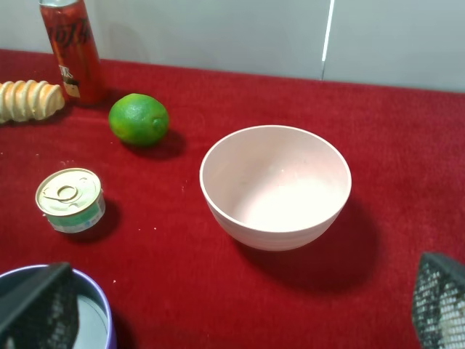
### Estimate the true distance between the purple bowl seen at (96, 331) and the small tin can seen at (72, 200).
13.9 cm.

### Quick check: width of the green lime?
7.1 cm.

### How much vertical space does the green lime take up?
6.2 cm.

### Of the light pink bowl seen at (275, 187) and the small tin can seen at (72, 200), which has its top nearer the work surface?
The small tin can.

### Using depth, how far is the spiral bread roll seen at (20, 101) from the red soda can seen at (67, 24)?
12.3 cm.

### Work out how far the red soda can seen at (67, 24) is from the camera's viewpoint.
54.7 cm.

